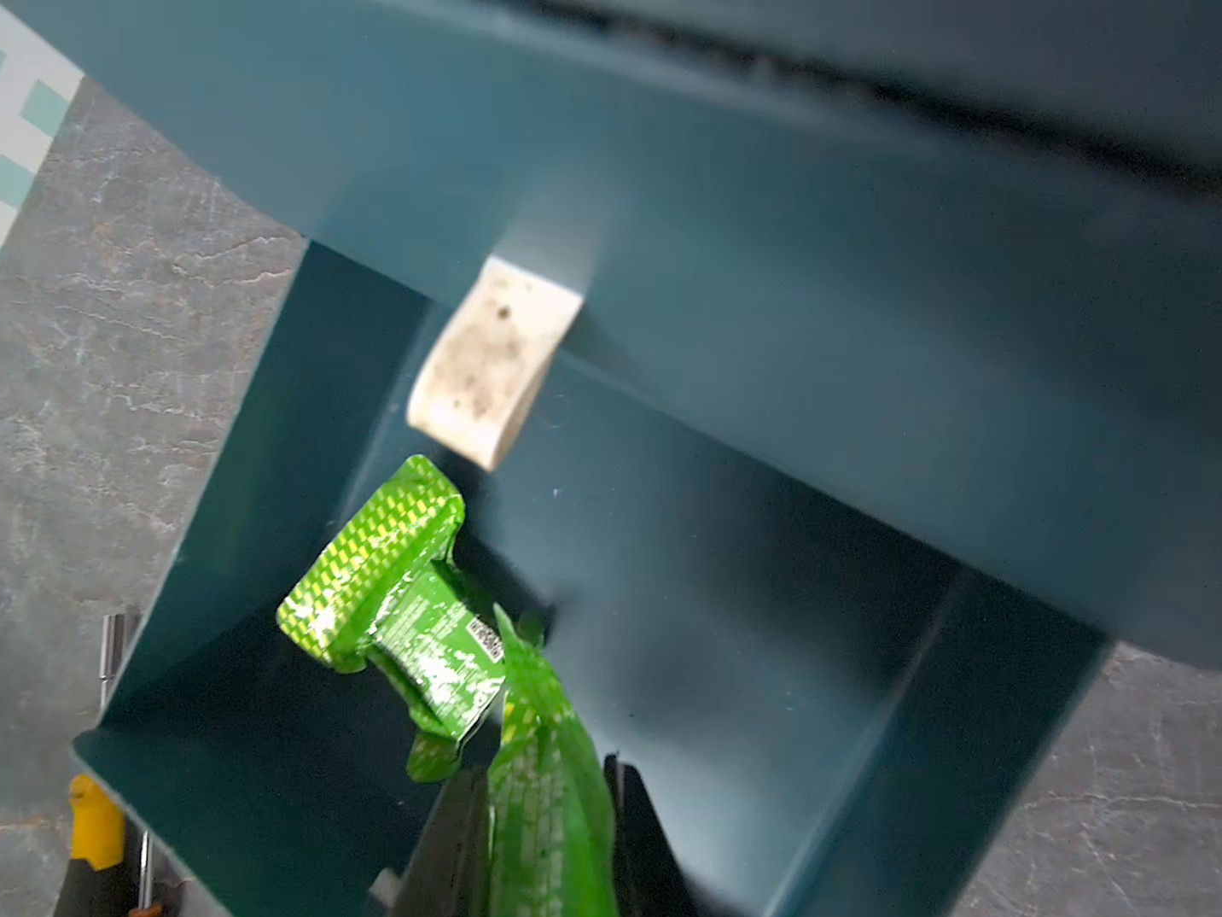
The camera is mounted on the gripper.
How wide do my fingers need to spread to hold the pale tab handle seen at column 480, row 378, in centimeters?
1.4 cm

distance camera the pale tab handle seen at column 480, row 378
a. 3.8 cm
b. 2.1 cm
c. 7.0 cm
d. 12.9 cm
c

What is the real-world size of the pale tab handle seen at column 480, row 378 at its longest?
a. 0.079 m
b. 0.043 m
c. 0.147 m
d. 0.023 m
d

